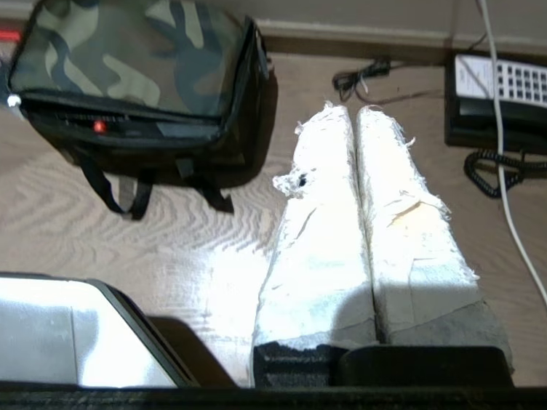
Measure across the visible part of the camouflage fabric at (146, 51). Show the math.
Real size ~ 30.4 cm
Endpoints: (26, 37), (236, 63)
Size in the image = sqrt((236 - 26)**2 + (63 - 37)**2) = 212 px
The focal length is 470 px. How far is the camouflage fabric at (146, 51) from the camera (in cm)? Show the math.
Distance = focal length * real size / size in the image = 470 * 30.4 / 212 = 67.4 cm
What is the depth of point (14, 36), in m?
0.87
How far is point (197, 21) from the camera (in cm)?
67.6
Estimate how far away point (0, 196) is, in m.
0.76
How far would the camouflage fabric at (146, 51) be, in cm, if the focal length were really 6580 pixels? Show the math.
Distance = focal length * real size / size in the image = 6580 * 30.4 / 212 = 943.5 cm
